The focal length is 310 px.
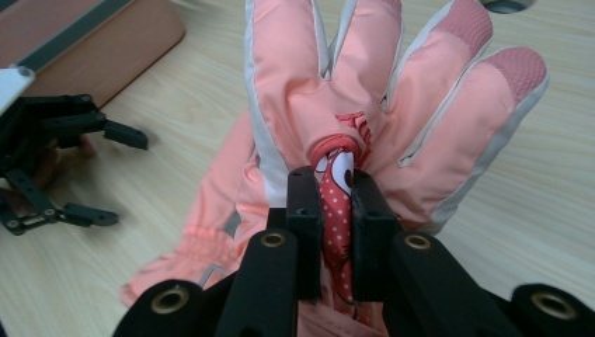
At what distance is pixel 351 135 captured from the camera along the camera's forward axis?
0.309 ft

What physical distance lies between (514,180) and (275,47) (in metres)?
0.203

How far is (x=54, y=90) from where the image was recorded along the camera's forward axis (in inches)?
12.72

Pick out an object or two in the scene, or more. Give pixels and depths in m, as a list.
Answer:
- held glove (365,90): 0.096 m

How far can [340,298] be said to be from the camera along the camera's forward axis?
82mm

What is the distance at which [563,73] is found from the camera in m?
0.243

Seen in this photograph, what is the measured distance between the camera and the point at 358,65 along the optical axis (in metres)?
0.098

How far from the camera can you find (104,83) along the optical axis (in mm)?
359

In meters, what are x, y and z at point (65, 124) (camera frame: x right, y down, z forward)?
(-0.211, -0.040, 0.276)

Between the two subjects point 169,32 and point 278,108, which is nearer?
point 278,108

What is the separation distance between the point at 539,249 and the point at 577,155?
77 millimetres

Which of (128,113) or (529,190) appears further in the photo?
(128,113)

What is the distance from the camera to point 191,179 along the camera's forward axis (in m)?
0.286

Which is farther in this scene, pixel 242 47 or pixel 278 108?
pixel 242 47

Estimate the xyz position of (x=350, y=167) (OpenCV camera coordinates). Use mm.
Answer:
(16, 0, 92)

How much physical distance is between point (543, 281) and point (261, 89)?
0.203 m

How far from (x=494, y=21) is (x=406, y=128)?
26.9 centimetres

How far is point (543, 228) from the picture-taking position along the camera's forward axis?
7.69 inches
